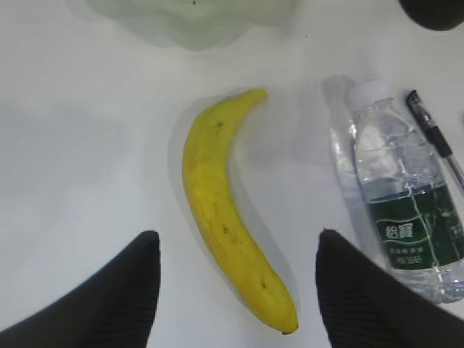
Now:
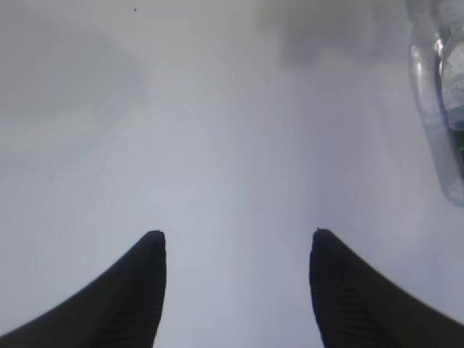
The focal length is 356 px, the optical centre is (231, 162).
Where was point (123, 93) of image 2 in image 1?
[53, 148]
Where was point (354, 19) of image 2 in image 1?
[281, 101]
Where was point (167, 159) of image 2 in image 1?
[91, 218]
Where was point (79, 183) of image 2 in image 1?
out of view
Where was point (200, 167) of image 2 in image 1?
[126, 228]
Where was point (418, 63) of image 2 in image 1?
[336, 143]
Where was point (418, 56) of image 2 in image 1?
[336, 137]
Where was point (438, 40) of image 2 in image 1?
[352, 125]
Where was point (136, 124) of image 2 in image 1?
[62, 179]
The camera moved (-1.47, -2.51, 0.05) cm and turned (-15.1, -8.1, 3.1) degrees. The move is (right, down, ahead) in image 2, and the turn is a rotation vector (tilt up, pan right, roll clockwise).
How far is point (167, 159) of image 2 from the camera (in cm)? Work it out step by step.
Same point in image 1: (91, 218)
Lens distortion: small
Corrected for the turn = (91, 218) rotated by (15.1, 8.1, -3.1) degrees = (148, 129)
Parallax in y = 129 - 159 = -30 px
Pixels from centre = 129 - 162 = -33 px
Depth = (focal length · move down - pixels from centre · move ahead) / parallax = (356 · (-2.51) - (-33) · 0.05) / (-30) = (-893.56 - (-1.65)) / (-30) = -891.91 / (-30) = 29.7 cm
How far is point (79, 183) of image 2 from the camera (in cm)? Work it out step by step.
Same point in image 1: out of view, so can't triangulate
Estimated depth ≈ 29.3 cm
